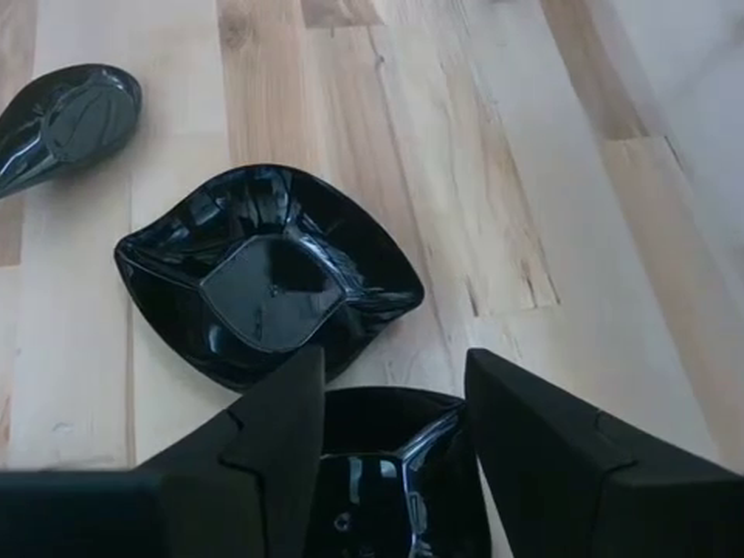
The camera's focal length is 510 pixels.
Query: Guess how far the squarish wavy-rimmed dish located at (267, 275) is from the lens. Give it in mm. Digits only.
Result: 184
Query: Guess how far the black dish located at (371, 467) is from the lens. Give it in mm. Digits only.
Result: 157
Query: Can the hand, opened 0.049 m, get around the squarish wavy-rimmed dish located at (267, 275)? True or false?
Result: false
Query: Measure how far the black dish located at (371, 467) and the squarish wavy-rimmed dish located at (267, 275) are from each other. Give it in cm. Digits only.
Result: 8
